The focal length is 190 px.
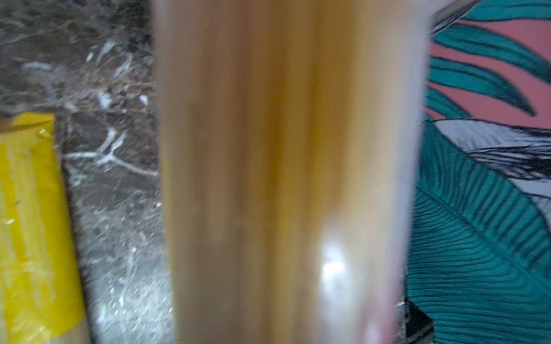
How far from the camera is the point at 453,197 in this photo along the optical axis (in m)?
0.33

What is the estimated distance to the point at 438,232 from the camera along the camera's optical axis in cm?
35.0

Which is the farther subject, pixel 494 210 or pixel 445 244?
pixel 445 244

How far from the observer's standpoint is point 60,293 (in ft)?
0.50

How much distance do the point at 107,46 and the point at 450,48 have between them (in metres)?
0.47

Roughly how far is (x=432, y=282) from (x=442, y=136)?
0.26 metres

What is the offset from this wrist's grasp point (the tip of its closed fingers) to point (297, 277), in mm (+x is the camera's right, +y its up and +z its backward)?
(18, -13, -37)

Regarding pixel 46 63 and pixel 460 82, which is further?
pixel 460 82

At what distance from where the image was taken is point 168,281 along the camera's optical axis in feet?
0.64

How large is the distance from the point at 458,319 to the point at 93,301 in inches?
20.80

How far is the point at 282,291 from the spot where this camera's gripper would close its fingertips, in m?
0.04

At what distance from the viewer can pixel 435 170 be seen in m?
0.34

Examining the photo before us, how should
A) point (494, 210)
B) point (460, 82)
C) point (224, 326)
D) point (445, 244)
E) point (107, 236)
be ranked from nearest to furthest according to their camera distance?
point (224, 326), point (107, 236), point (494, 210), point (460, 82), point (445, 244)

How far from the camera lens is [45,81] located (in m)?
0.16

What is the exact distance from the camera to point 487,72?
0.28m

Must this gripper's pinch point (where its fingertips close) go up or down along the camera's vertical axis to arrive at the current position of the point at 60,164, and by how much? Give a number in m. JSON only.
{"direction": "up", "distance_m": 0.061}

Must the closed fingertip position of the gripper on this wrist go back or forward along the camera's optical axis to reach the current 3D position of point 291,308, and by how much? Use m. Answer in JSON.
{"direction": "back", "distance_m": 0.025}

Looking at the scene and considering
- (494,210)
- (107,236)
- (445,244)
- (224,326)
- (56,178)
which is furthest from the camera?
(445,244)

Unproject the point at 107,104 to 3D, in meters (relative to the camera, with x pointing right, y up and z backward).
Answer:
(-0.151, 0.063, -0.175)

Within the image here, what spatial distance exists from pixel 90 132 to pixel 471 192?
0.50m

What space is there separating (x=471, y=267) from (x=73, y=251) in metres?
0.52

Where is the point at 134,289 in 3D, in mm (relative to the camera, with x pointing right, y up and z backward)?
(-134, -100, -185)

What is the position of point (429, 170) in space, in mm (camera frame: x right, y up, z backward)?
(287, 14, -354)

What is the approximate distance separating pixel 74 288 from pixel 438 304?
21.11 inches

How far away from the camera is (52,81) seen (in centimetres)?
16.1

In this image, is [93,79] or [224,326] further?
[93,79]

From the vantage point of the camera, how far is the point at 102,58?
6.81 inches
